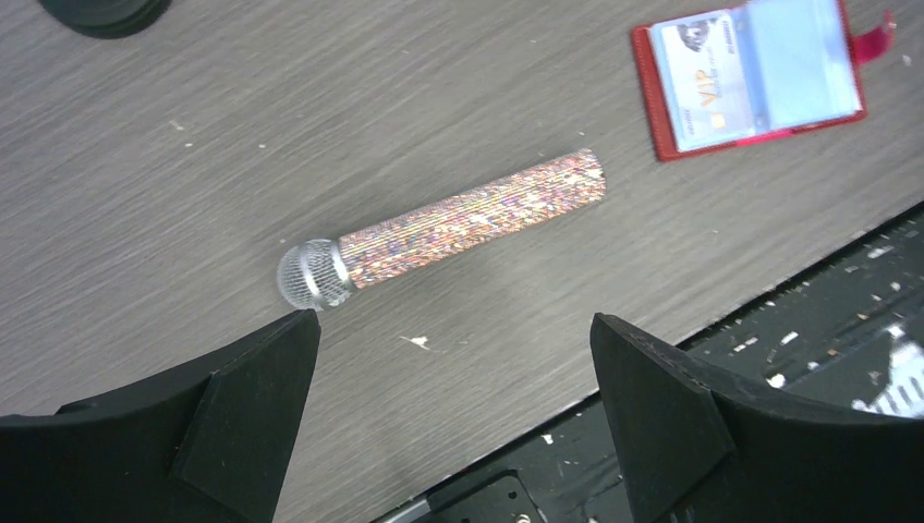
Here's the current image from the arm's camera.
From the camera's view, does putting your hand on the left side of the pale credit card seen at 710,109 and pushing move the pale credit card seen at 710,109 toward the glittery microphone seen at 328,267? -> No.
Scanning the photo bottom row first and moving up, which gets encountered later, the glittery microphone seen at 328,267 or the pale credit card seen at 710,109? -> The pale credit card.
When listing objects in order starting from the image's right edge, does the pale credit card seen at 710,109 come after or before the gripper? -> Before.
